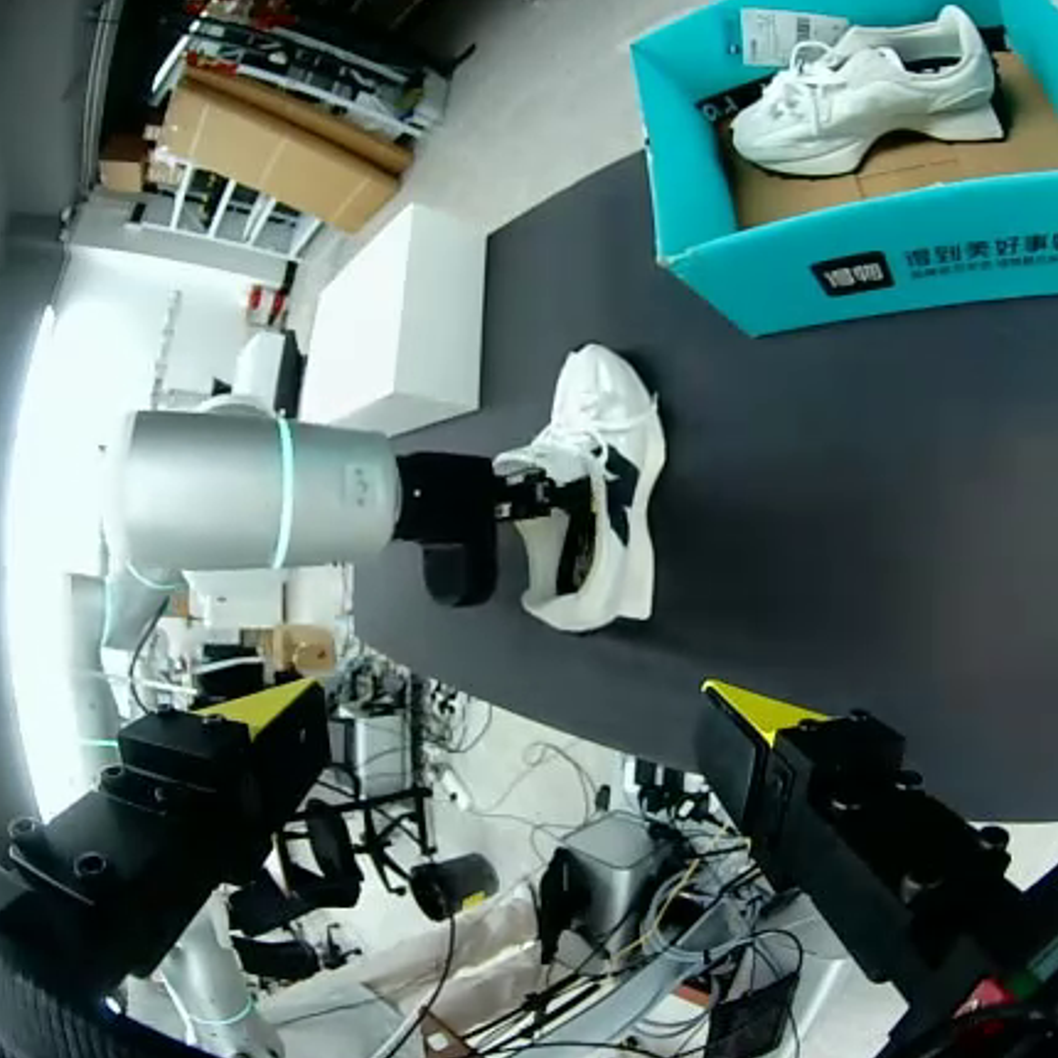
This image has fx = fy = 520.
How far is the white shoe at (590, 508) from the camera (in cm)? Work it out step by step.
Physical size: about 25.2 cm
Edge pixels: (563, 370), (613, 619)
Size in pixels = sqrt((613 - 563)^2 + (619 - 370)^2) = 254 px
Distance from the camera = focal length * physical size / size in pixels = 520 * 25.2 / 254 = 51.6 cm
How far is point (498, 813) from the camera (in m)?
1.736
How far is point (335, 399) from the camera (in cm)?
79.1
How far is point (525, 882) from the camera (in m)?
1.556
